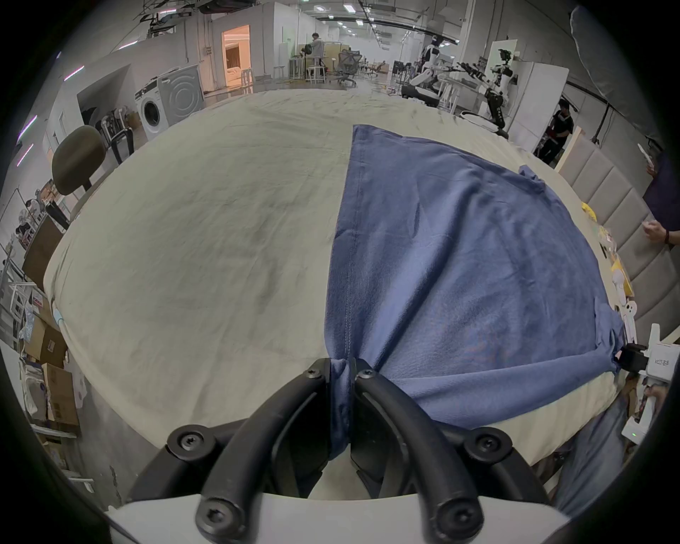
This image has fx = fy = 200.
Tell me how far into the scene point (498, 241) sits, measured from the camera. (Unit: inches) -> 8
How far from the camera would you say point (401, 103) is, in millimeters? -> 598
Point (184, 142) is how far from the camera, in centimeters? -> 33
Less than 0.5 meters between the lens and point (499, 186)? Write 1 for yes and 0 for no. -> 1
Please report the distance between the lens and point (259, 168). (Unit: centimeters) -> 24
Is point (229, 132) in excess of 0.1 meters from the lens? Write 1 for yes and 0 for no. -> 1
